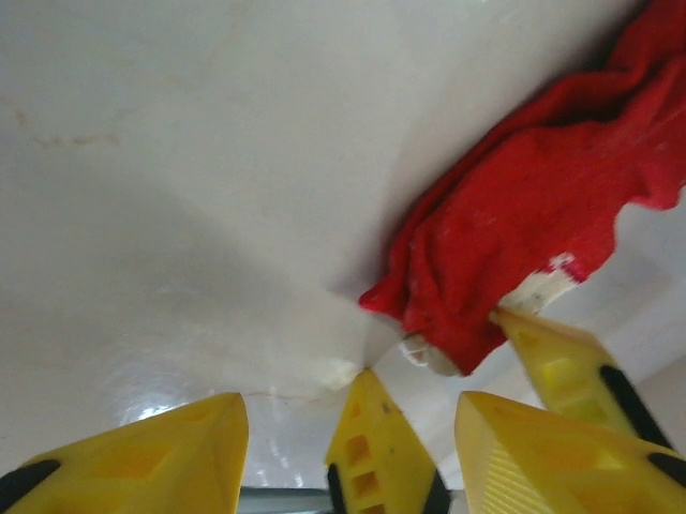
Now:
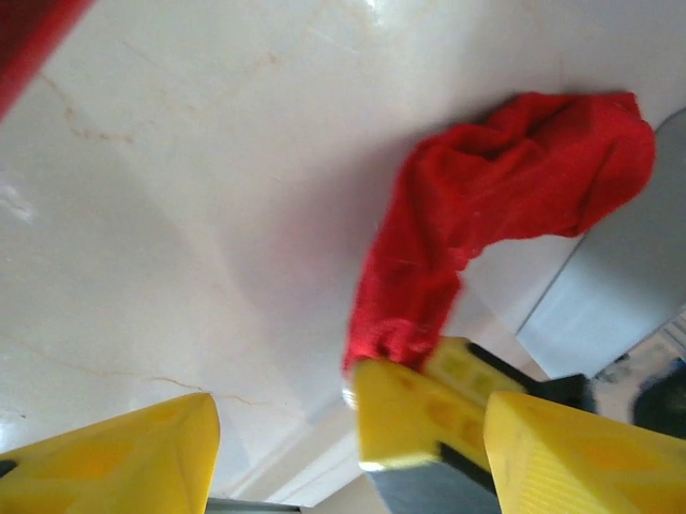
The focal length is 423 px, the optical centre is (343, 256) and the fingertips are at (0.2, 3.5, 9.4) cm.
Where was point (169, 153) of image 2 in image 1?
[172, 146]
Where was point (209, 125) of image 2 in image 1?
[211, 98]
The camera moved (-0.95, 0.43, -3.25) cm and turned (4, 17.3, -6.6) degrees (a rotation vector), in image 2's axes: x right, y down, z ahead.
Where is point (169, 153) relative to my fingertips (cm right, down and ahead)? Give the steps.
Match in image 1: (172, 146)
Lens distortion: small
Without the rotation = (172, 146) rotated by (-4, -17.3, 6.6) degrees = (18, 129)
Shift in x = 18 - 169 = -151 px
Pixels from centre = 18 - 343 = -325 px
Depth = (focal length * move right - pixels from centre * move ahead) / shift = (423 * (-0.95) - (-325) * (-3.25)) / (-151) = (-401.85 - 1056.25) / (-151) = -1458.1 / (-151) = 9.7 cm
Right of the camera = (x - centre x) * depth / focal length = (169 - 343) * 9.7 / 423 = -4.0 cm
Down from the camera = (y - centre y) * depth / focal length = (153 - 256) * 9.7 / 423 = -2.4 cm
From the fingertips = (right, down, depth) - fingertips = (-4.0, -2.4, 9.7) - (0.2, 3.5, 9.4) = (-4.2, -5.9, 0.3) cm
Between the fingers? no
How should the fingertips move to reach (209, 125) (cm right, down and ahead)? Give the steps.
Match in image 1: (211, 98)
Lens distortion: small
Without the rotation = (211, 98) rotated by (-4, -17.3, 6.6) degrees = (79, 87)
Shift in x = 79 - 209 = -130 px
Pixels from centre = 79 - 343 = -264 px
Depth = (focal length * move right - pixels from centre * move ahead) / shift = (423 * (-0.95) - (-264) * (-3.25)) / (-130) = (-401.85 - 858) / (-130) = -1259.85 / (-130) = 9.7 cm
Right of the camera = (x - centre x) * depth / focal length = (209 - 343) * 9.7 / 423 = -3.1 cm
Down from the camera = (y - centre y) * depth / focal length = (125 - 256) * 9.7 / 423 = -3.0 cm
From the fingertips = (right, down, depth) - fingertips = (-3.1, -3.0, 9.7) - (0.2, 3.5, 9.4) = (-3.3, -6.5, 0.3) cm
Between the fingers? no
